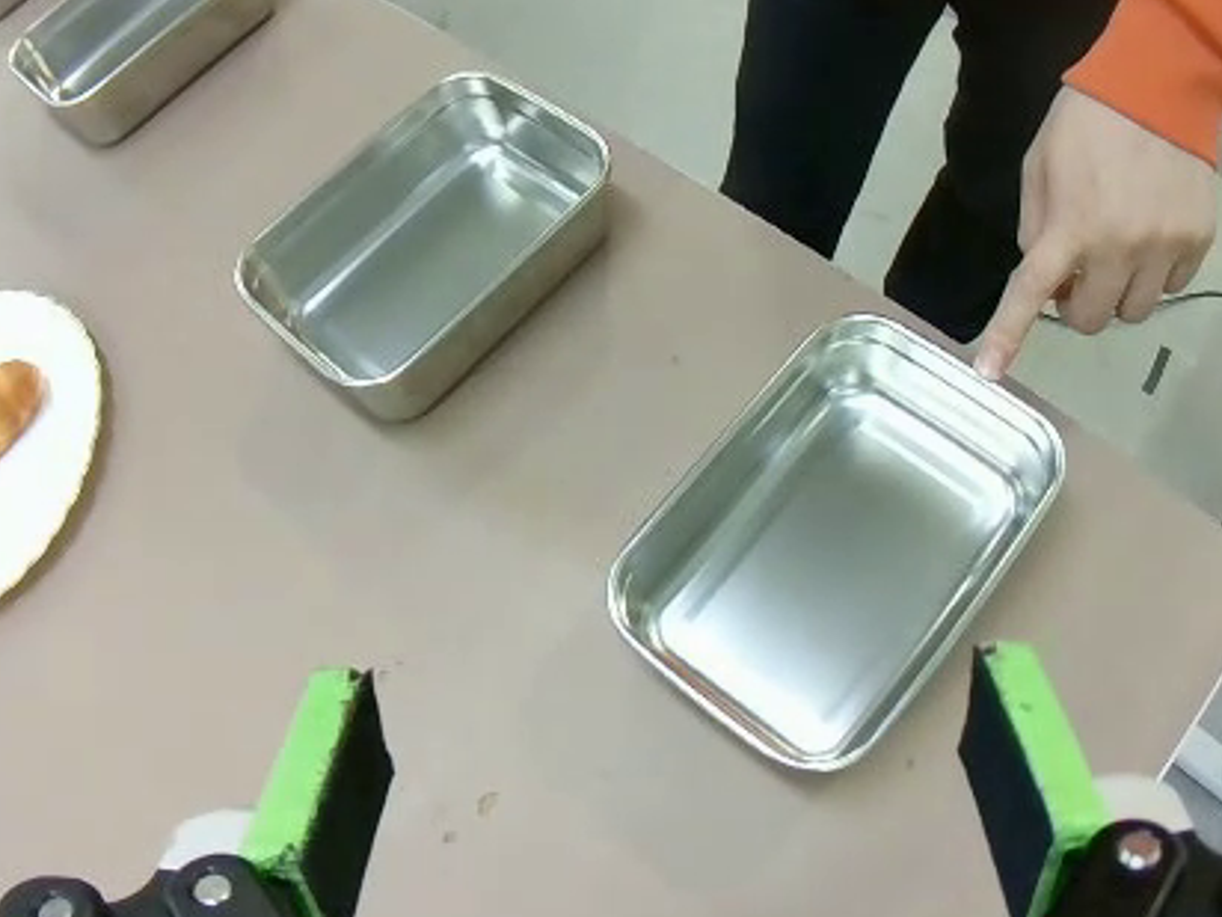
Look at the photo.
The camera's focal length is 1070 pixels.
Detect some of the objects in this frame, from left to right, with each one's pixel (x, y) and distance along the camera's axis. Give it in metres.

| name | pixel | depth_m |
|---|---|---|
| shallow metal tray | [443, 232] | 0.593 |
| shallow metal tray | [814, 571] | 0.474 |

